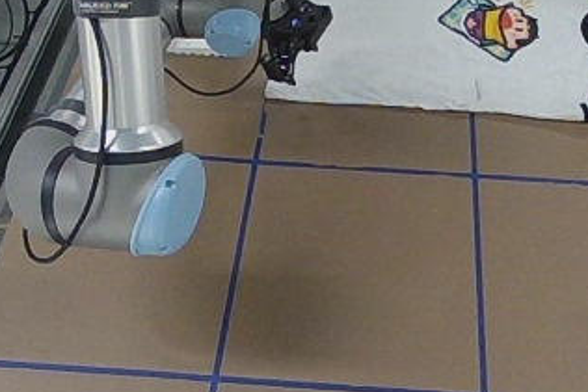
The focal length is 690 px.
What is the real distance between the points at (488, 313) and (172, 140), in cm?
58.9
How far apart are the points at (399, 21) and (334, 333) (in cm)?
71.7
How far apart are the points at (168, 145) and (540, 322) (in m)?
0.650
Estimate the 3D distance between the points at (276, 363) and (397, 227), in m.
0.308
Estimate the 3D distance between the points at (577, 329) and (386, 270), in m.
0.311
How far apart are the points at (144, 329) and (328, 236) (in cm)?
32.8
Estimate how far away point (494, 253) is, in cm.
114.5
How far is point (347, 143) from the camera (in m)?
1.272
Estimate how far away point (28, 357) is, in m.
1.037
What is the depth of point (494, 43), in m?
1.433
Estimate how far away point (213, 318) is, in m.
1.077
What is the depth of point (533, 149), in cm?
127.4
